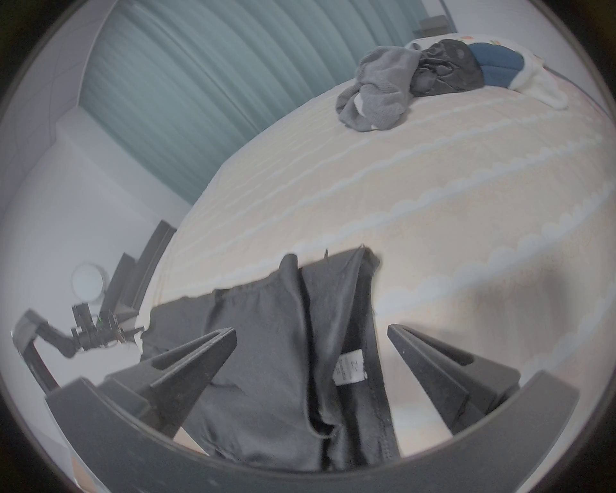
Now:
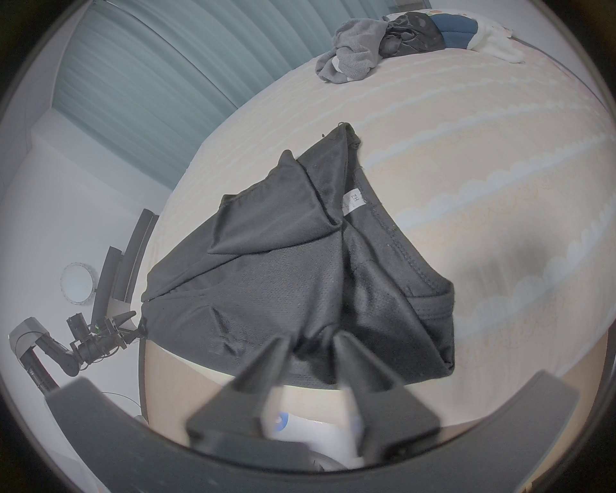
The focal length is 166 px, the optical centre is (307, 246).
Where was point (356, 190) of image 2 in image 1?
[359, 353]
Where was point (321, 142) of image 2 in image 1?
[331, 262]
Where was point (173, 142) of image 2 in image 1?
[194, 159]
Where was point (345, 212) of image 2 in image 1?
[339, 383]
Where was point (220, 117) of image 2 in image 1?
[241, 140]
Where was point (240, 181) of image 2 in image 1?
[240, 250]
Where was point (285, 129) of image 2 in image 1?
[293, 192]
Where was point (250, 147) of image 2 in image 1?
[256, 202]
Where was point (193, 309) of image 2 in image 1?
hidden
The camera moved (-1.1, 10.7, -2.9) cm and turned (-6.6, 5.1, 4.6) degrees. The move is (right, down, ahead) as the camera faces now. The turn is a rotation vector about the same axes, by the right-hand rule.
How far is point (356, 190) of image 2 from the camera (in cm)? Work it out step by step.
Same point in image 1: (359, 353)
Lens distortion: too large to triangulate
Depth ≈ 13.8 cm
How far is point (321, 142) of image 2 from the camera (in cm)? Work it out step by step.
Same point in image 1: (331, 262)
Lens distortion: too large to triangulate
Depth ≈ 16.3 cm
